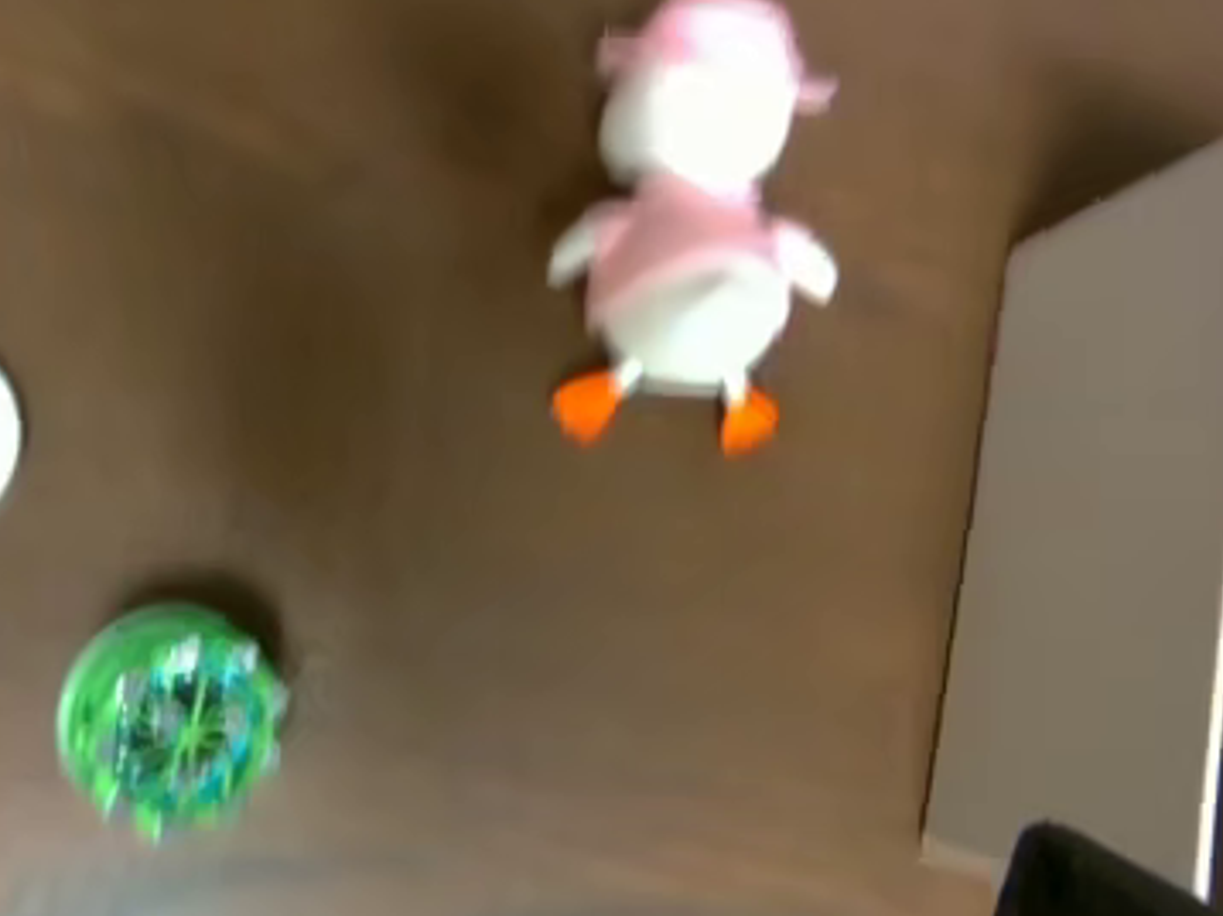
### the green toy at (175, 692) how wide
Report lengths in millimetres. Answer in a sentence.
Measured across, the green toy at (175, 692) comes to 50mm.

